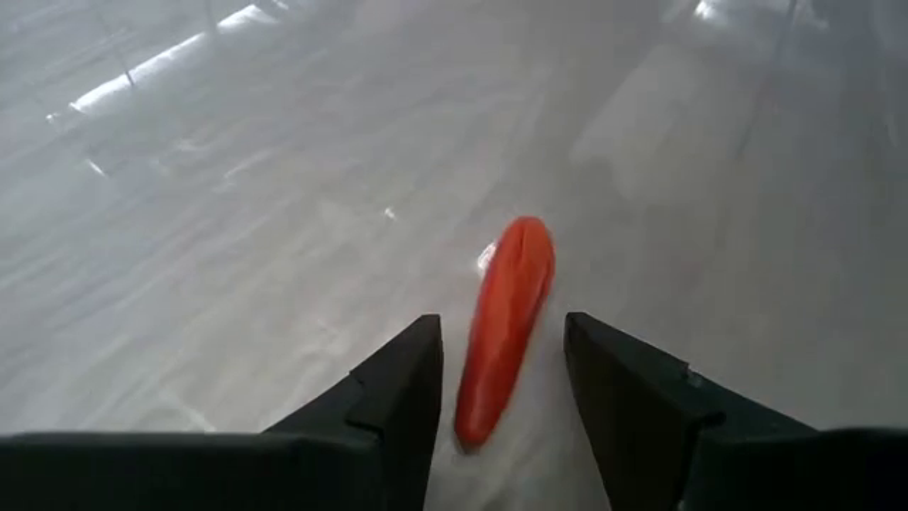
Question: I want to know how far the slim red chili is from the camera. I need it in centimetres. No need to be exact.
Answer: About 11 centimetres.

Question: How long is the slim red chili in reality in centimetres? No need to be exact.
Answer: About 6 centimetres.

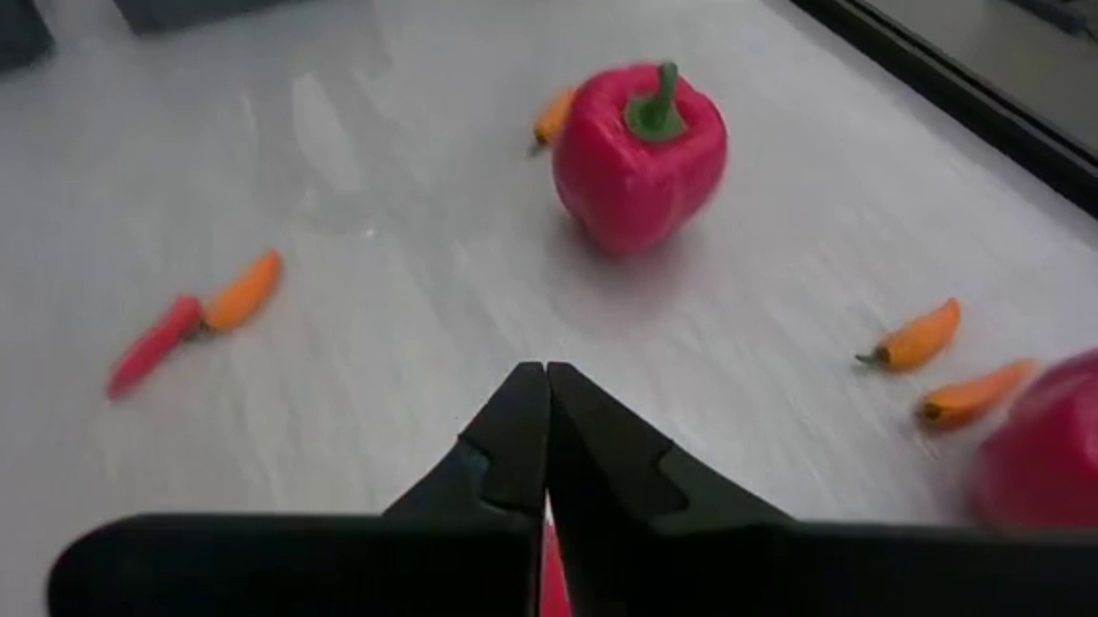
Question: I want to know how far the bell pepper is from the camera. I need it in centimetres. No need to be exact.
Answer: About 26 centimetres.

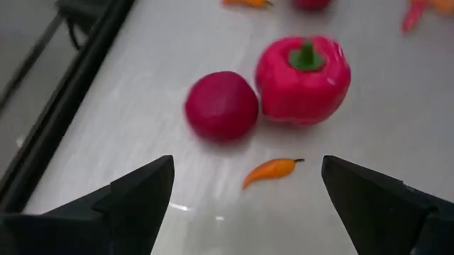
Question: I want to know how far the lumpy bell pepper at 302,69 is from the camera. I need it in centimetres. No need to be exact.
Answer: About 17 centimetres.

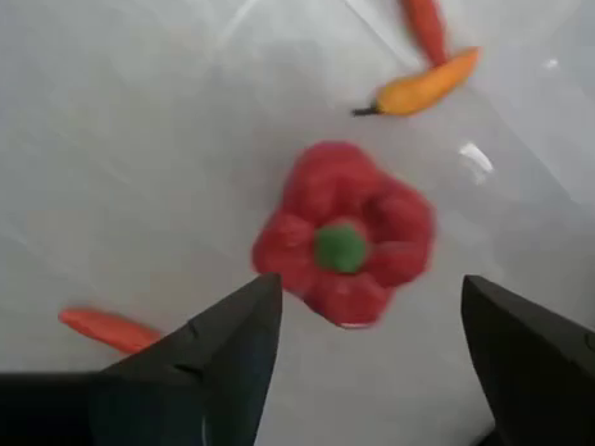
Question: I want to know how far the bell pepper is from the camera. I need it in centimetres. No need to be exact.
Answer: About 15 centimetres.

